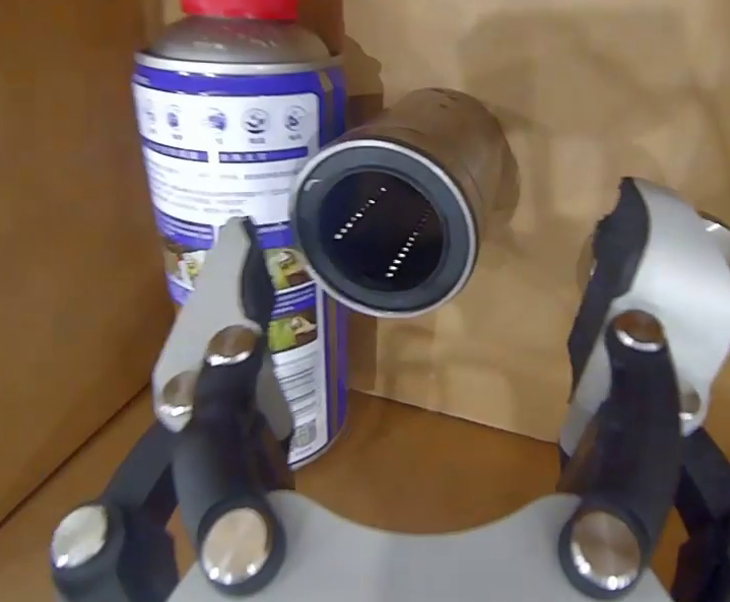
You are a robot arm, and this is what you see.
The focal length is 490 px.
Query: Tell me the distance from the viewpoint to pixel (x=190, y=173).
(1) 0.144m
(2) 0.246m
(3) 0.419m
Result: (1)
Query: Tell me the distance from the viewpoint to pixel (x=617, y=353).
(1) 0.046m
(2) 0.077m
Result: (2)
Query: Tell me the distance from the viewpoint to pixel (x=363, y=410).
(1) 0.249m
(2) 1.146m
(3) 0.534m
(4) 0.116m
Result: (1)
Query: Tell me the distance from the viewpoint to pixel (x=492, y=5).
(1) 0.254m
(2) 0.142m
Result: (2)
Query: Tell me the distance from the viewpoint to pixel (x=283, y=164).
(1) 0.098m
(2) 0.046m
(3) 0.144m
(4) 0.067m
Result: (3)
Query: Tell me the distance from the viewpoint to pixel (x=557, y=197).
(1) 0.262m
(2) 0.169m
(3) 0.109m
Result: (2)
